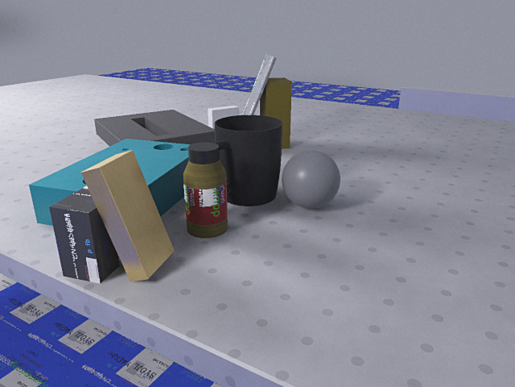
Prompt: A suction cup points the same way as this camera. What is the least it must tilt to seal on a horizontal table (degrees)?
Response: 67

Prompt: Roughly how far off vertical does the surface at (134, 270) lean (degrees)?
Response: 0

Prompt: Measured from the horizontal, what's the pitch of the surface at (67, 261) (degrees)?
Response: 90

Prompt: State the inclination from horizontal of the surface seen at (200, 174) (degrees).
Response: 65

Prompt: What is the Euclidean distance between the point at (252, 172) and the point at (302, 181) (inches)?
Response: 2.3

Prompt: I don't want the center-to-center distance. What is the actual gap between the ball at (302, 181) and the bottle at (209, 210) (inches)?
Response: 2.9

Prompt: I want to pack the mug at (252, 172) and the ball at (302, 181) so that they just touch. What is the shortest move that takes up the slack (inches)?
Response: 0.3

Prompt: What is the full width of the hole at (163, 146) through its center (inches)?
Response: 1.0

